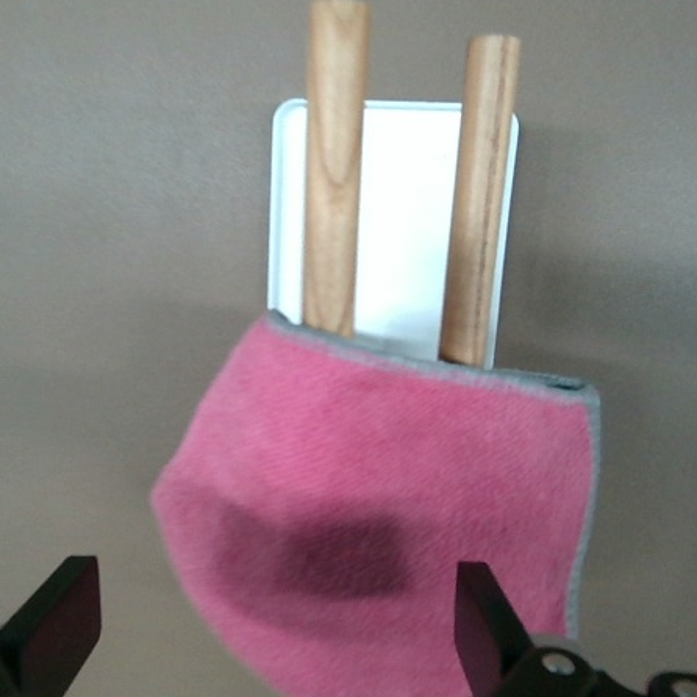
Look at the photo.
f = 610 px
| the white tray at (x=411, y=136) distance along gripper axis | 11.5 cm |
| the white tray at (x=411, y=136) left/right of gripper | right |
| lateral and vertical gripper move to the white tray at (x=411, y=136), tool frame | right: 5.1 cm, up: 15.3 cm |
